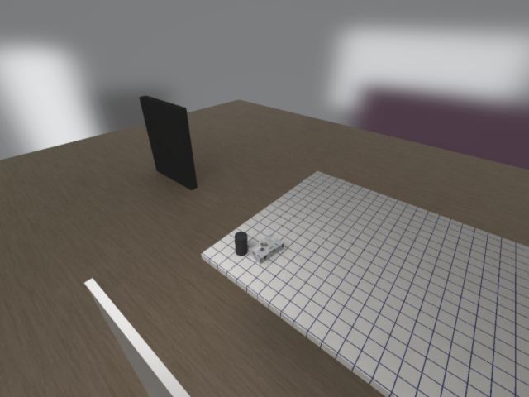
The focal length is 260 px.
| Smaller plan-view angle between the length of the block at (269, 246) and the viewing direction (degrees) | 46 |
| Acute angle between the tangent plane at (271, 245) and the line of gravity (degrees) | 87 |
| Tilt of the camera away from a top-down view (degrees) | 56 |
